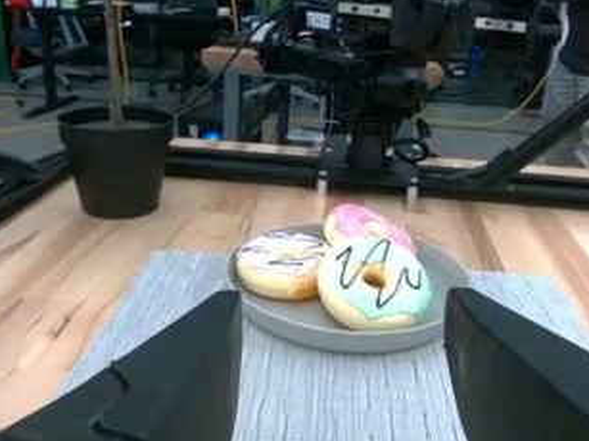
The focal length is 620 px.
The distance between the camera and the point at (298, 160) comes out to 81 centimeters.
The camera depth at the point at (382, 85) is 68 centimeters.
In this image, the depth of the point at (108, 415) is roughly 6 centimeters.
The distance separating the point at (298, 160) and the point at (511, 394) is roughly 73 centimeters.
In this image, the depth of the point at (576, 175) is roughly 82 centimeters.
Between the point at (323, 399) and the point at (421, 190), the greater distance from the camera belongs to the point at (421, 190).
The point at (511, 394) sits 8 centimeters from the camera.
